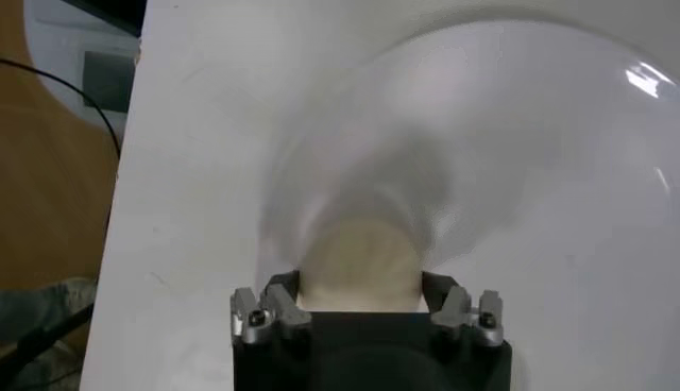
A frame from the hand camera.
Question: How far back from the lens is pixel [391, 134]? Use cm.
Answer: Around 23.5 cm

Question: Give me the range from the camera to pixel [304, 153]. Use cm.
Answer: Around 22.9 cm

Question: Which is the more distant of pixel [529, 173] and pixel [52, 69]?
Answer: Pixel [52, 69]

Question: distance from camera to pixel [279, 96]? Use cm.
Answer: Around 24.9 cm

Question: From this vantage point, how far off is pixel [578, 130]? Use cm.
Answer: Around 22.5 cm

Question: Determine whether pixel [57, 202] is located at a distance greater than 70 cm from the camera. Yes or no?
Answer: Yes

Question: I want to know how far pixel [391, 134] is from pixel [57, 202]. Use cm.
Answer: Around 125.7 cm

